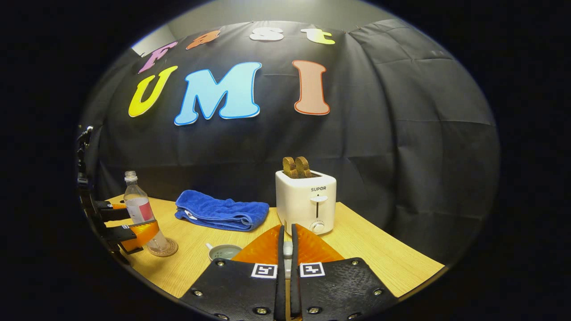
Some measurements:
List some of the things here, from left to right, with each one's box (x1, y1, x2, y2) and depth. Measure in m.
- colorful letter cutout: [174, 62, 261, 126]; 0.449 m
- blue towel: [175, 190, 269, 231]; 0.397 m
- white toaster: [275, 170, 336, 235]; 0.295 m
- toasted bread slice: [282, 157, 298, 179]; 0.375 m
- colorful letter cutout: [292, 60, 330, 115]; 0.521 m
- toasted bread slice: [295, 156, 312, 178]; 0.382 m

